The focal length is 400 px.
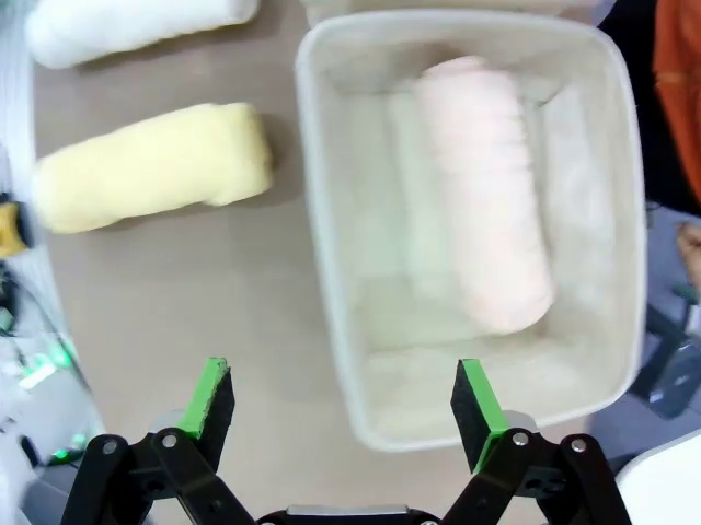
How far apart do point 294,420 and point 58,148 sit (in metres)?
0.38

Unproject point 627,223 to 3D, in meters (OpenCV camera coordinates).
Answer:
(0.196, -0.034, 0.234)

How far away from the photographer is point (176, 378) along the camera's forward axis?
1.255ft

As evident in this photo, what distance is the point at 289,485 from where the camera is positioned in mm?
415

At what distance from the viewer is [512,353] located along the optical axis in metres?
0.33

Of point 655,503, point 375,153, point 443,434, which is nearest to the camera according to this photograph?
point 443,434

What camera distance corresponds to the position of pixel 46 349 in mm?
531

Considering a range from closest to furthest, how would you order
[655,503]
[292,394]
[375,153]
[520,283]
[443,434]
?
1. [443,434]
2. [520,283]
3. [375,153]
4. [292,394]
5. [655,503]

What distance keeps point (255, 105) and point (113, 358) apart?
1.008 feet

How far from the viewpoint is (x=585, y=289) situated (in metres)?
0.29

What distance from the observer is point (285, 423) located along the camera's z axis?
393 mm

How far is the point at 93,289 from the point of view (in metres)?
0.36

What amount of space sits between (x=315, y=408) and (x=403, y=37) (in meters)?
0.34

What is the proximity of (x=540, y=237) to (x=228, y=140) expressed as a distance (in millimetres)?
245

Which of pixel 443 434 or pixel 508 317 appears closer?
pixel 443 434

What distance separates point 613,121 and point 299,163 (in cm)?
25.6

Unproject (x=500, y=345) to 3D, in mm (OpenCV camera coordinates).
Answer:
(139, 70, 351)

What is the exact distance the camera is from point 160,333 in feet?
1.21

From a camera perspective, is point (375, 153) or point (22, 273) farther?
point (22, 273)

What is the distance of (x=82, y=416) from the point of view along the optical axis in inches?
21.15

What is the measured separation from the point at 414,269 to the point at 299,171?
0.437ft

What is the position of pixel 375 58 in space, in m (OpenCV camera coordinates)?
(0.017, -0.153, 0.258)

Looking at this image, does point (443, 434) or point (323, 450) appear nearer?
point (443, 434)
